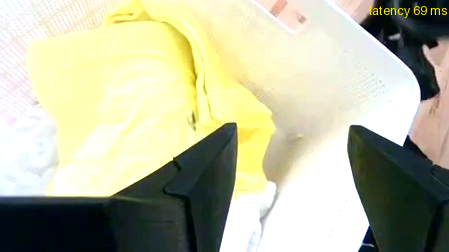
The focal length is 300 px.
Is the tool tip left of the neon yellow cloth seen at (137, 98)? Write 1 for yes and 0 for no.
0
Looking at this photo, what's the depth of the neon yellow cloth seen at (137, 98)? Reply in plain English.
The z-distance from the camera to the neon yellow cloth seen at (137, 98) is 23.2 centimetres.
